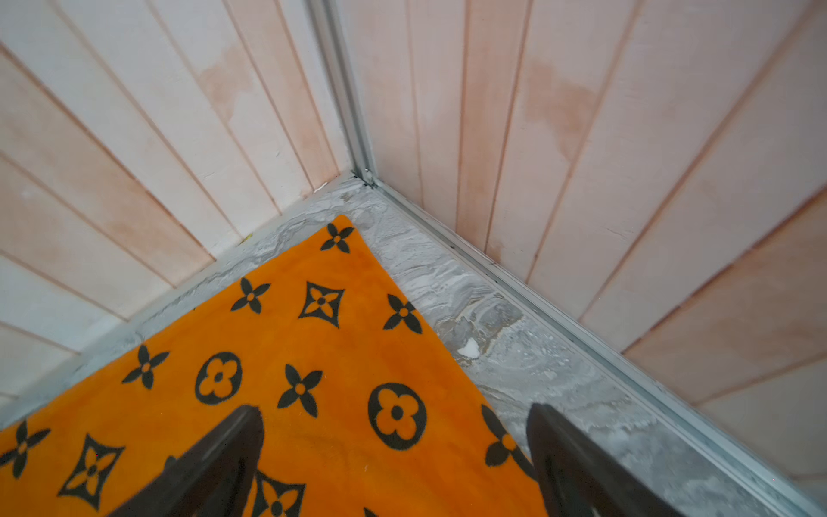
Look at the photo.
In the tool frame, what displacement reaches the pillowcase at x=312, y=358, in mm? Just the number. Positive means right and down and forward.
[-97, 144, 172]

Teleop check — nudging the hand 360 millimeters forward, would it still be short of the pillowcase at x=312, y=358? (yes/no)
no

